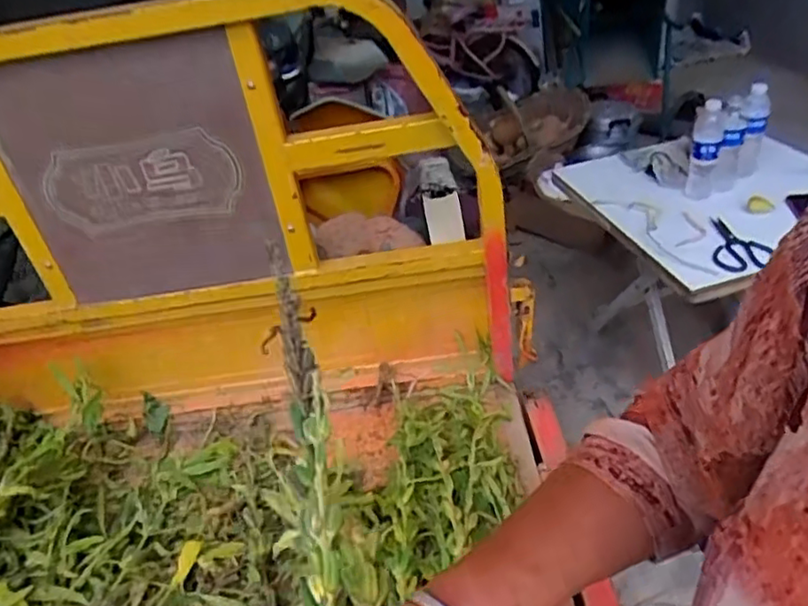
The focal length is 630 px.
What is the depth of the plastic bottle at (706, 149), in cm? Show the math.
Endpoints: (712, 98), (699, 200)
Actual span ≈ 23.1 cm
Span in pixels = sqrt((712 - 699)^2 + (200 - 98)^2) = 103 px
Distance = focal length * actual span / span in pixels = 630 * 23.1 / 103 = 141.3 cm
